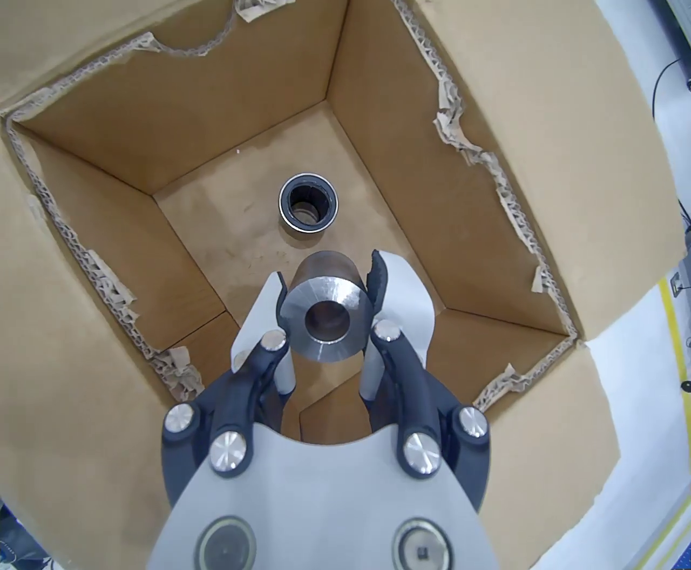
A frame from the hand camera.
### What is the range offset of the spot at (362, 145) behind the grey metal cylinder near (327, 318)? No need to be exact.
~171 mm

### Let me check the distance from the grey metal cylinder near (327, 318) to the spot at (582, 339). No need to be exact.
~190 mm

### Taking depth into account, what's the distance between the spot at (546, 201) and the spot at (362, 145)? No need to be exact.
~186 mm

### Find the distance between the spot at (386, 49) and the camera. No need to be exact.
~172 mm

